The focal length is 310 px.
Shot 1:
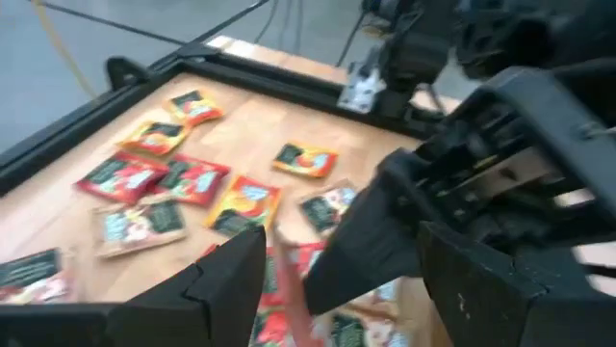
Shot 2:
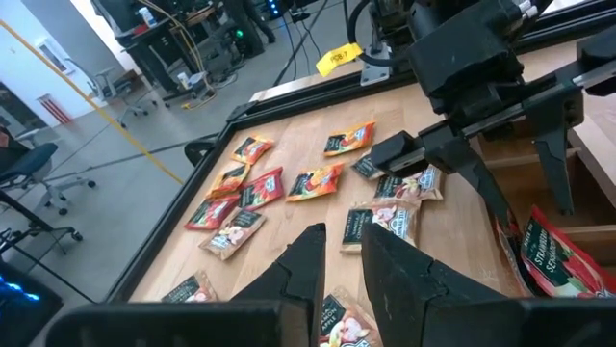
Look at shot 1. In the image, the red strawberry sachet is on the left.
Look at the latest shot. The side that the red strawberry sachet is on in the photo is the right.
